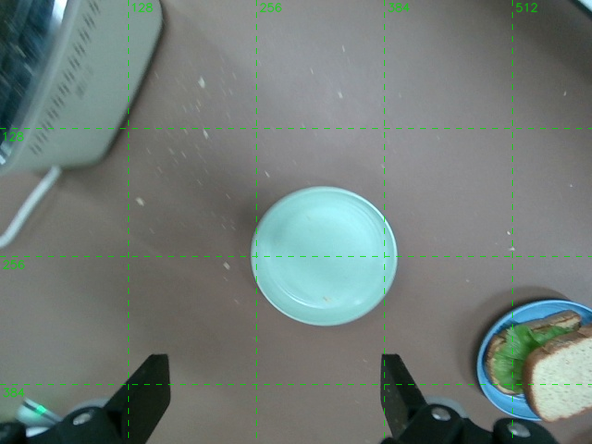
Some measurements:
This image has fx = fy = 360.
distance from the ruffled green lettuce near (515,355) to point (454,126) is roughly 0.339 m
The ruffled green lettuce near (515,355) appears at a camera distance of 0.513 m.
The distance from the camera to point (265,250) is 0.504 m.
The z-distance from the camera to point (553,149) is 0.472 m.
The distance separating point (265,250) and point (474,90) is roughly 0.347 m.
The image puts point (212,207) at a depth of 0.504 m.
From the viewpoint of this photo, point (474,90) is 0.459 m away.
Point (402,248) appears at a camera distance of 0.510 m.
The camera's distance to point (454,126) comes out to 0.470 m.
